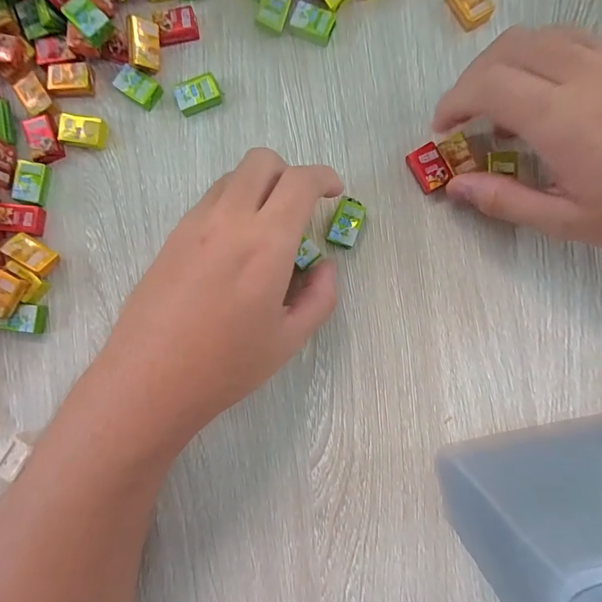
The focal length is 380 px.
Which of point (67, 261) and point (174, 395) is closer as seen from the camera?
point (174, 395)

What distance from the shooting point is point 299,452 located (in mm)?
225

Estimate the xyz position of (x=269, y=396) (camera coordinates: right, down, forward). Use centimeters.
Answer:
(-1.9, 5.8, 22.9)

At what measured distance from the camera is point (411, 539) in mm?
219

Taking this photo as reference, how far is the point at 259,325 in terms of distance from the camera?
17.2cm

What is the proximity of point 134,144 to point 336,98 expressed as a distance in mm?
129

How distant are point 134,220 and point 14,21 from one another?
0.449ft

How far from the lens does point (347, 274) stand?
230mm

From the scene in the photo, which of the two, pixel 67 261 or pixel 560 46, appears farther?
pixel 67 261

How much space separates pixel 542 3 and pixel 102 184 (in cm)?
29.3

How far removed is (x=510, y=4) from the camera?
9.24 inches

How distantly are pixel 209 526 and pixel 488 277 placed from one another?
0.22 metres

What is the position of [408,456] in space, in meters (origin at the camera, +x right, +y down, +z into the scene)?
(0.063, 0.091, 0.221)

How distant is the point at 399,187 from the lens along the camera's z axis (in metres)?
0.23

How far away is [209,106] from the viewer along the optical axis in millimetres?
236

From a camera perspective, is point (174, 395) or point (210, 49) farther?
point (210, 49)

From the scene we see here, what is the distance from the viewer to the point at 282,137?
236mm

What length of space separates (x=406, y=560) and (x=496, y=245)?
19.2 cm

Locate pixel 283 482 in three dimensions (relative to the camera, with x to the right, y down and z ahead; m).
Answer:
(-0.011, 0.108, 0.225)

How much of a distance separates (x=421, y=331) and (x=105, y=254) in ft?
0.66

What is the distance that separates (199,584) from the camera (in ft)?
0.74
